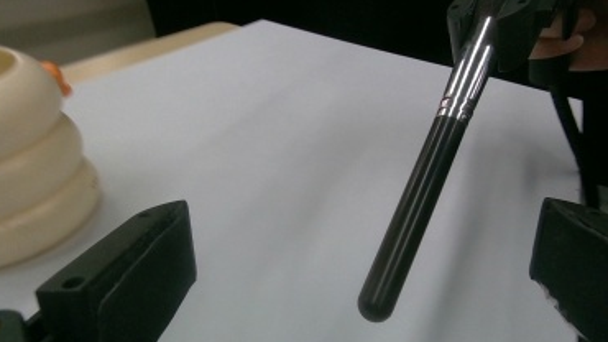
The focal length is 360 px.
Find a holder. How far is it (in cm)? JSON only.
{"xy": [20, 157], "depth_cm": 18.4}
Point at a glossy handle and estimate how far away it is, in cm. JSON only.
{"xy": [423, 184], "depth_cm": 12.2}
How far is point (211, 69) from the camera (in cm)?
43.7
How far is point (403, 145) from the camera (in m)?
0.339
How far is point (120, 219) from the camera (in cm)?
24.0
